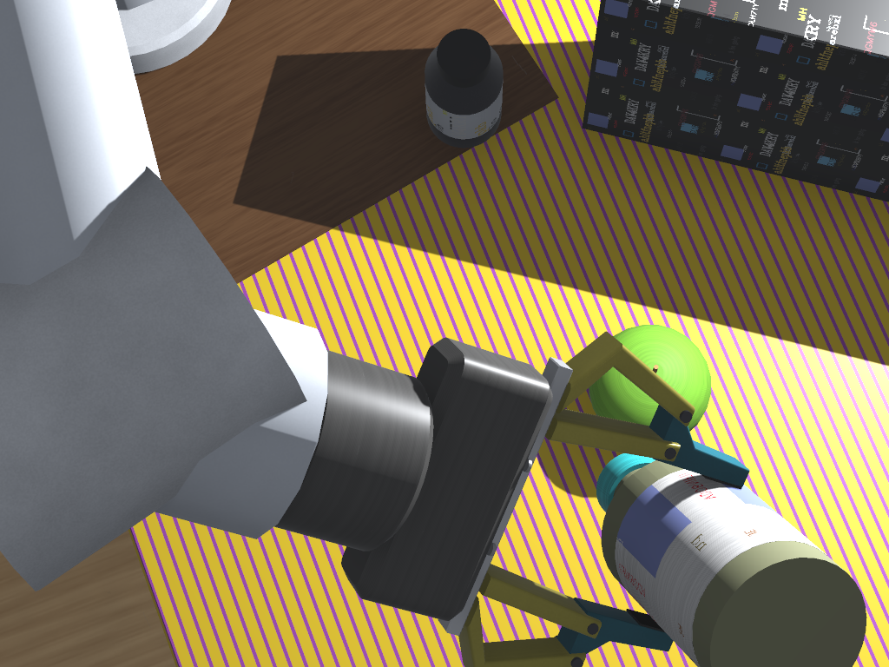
How much farther away does pixel 689,62 sit than the bottle near 725,571 (cm)? Number only.
38.4
How much farther away does pixel 370,13 sit than pixel 565,416 (cm)? Number only.
50.9
How much farther away does pixel 172,180 sit than pixel 148,433 (cm)? Number only.
58.3
How distant is the bottle near 725,571 from pixel 689,62 (cm)? Number only.
44.7
More than 200 cm between the camera and pixel 344,369?
no
Depth of pixel 500,367 from the viewer (cm)? Number only.
76.5
